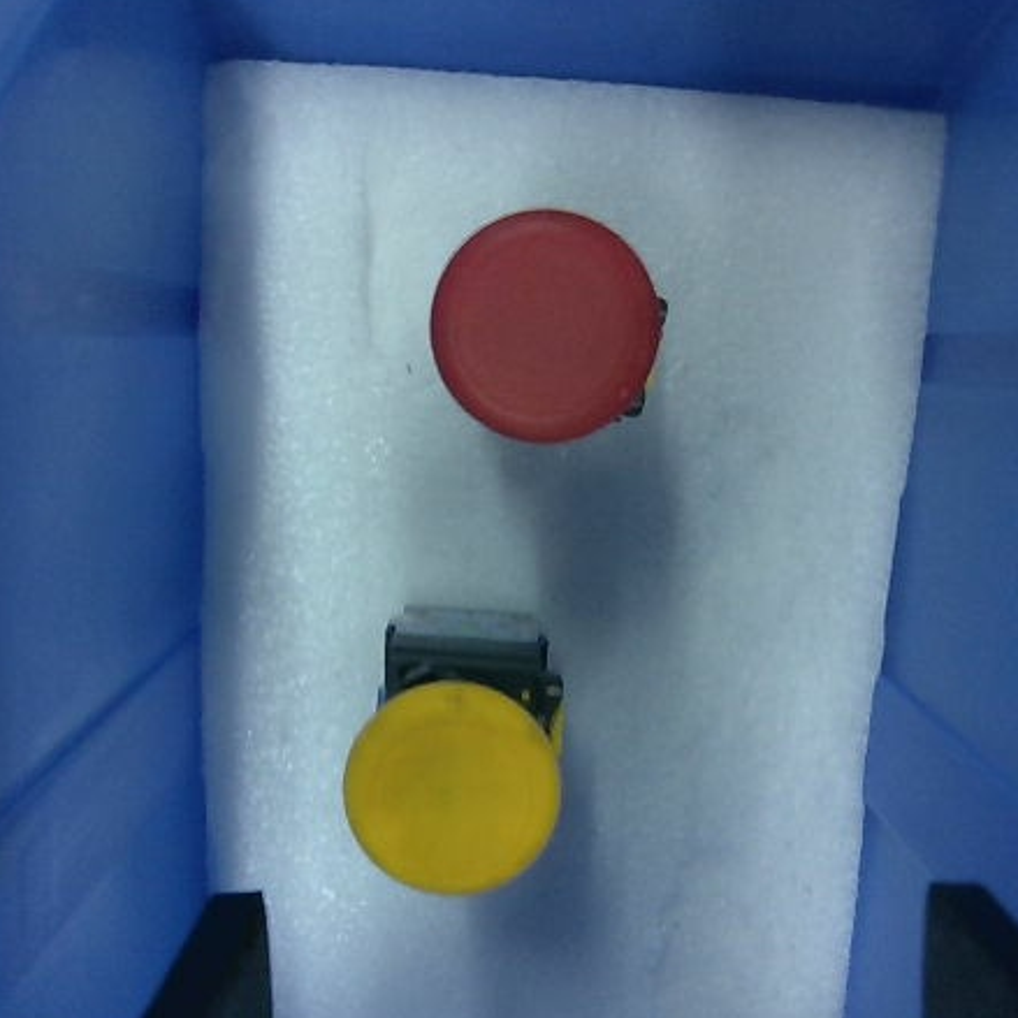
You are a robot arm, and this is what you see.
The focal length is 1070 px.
the red button @ 543,323 aperture needed = 3.8 centimetres
the yellow button @ 455,787 physical width = 3.8 centimetres
Distance (the red button @ 543,323, the yellow button @ 455,787) = 8.4 centimetres
